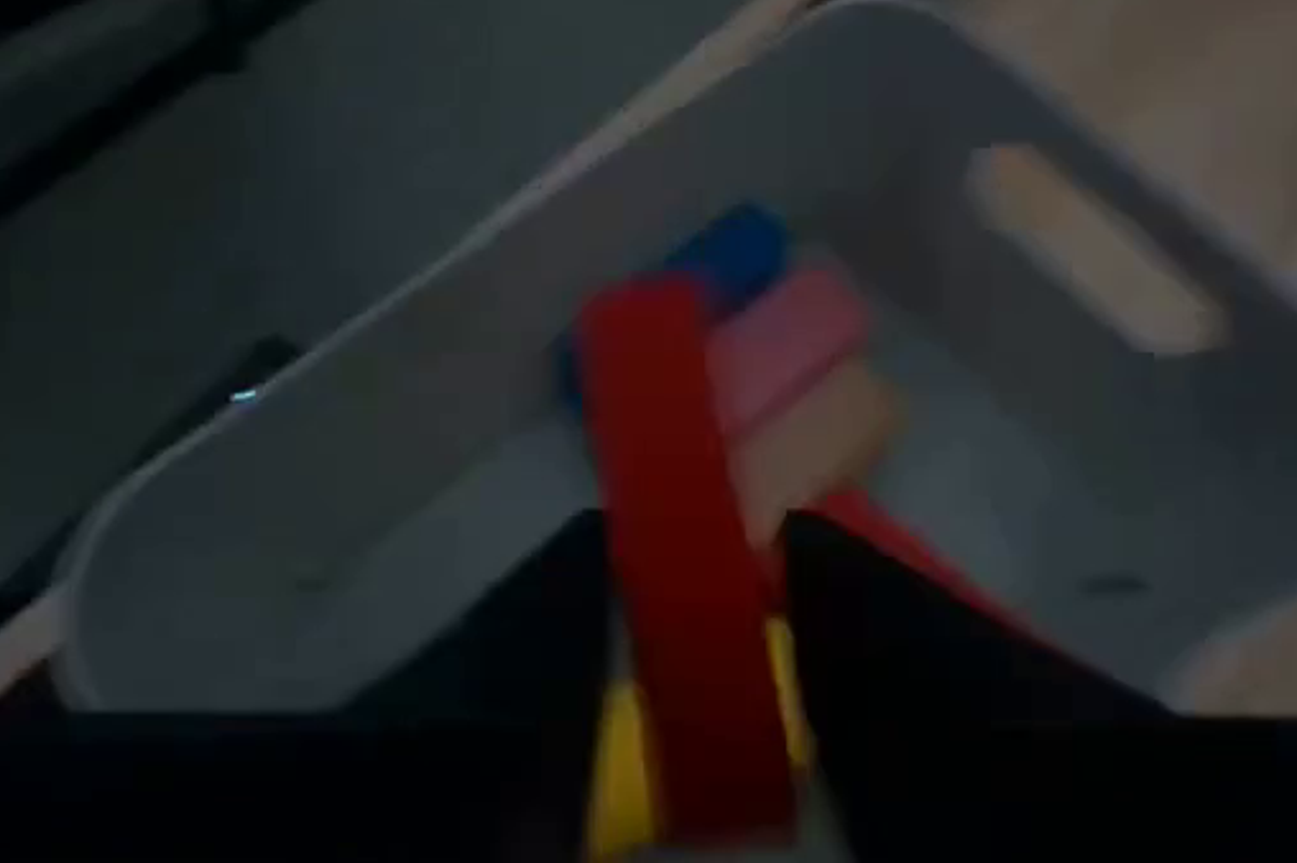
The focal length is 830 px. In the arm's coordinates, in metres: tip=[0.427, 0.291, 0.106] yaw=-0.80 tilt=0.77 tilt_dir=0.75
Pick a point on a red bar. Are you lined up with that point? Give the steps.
Red bar: at (670, 519)
Spot straight below the gripper: (705, 556)
Offset right in the image: about -0.006 m
Offset up in the image: about 0.000 m
Image right, in the arm's axes = (cos(yaw), sin(yaw)) = (cos(-0.80), sin(-0.80)) = (0.697, -0.717)
Image up, in the arm's axes = (-sin(yaw), cos(yaw)) = (0.717, 0.697)
Move = offset right * image right + offset up * image up = -0.006 * (0.697, -0.717) + 0.000 * (0.717, 0.697) = (-0.004, 0.004) m
Target = tip + move = (0.427, 0.291) + (-0.004, 0.004) = (0.423, 0.295) m
Length of the move = sqrt((-0.004)^2 + 0.004^2) = 0.006 m
Lined up (within 0.02 m)? 0.006 < 0.02, so yes
